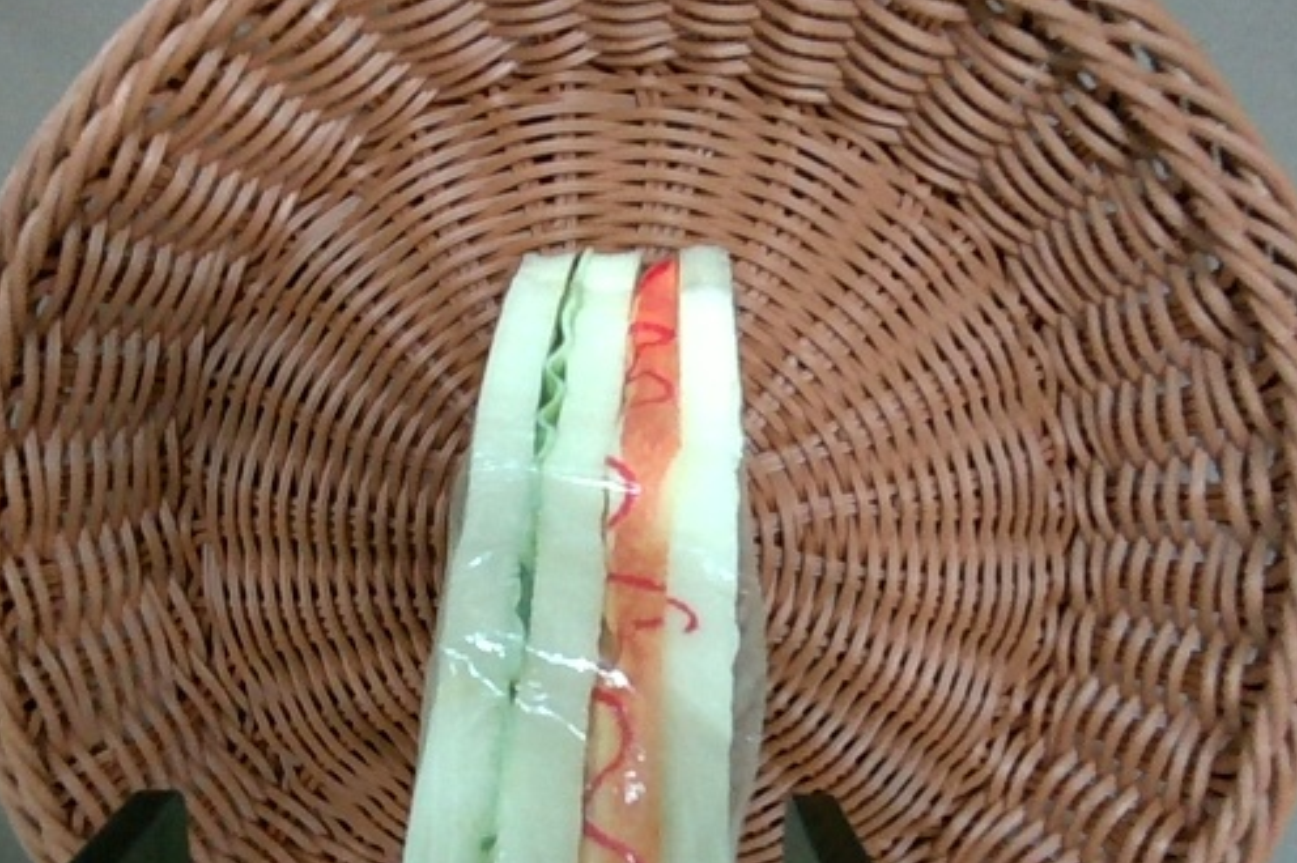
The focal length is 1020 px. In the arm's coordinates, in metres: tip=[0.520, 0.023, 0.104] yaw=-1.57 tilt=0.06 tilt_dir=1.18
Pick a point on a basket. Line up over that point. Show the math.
Basket: pixel (1060, 477)
Spot straight below the gripper: (494, 809)
Offset right in the image ≈ 0.126 m
Offset up in the image ≈ 0.041 m
Image right, in the arm's axes = (cos(yaw), sin(yaw)) = (cos(-1.57), sin(-1.57)) = (0.001, -1.000)
Image up, in the arm's axes = (-sin(yaw), cos(yaw)) = (1.000, 0.001)
Move = offset right × image right + offset up × image up = 0.126 × (0.001, -1.000) + 0.041 × (1.000, 0.001) = (0.041, -0.126) m
New position = tip + move = (0.520, 0.023) + (0.041, -0.126) = (0.561, -0.103) m
Length of the move = √(0.041² + (-0.126)²) = 0.133 m
Lined up to begin with (within 0.02 m)? 0.133 ≥ 0.02, so no
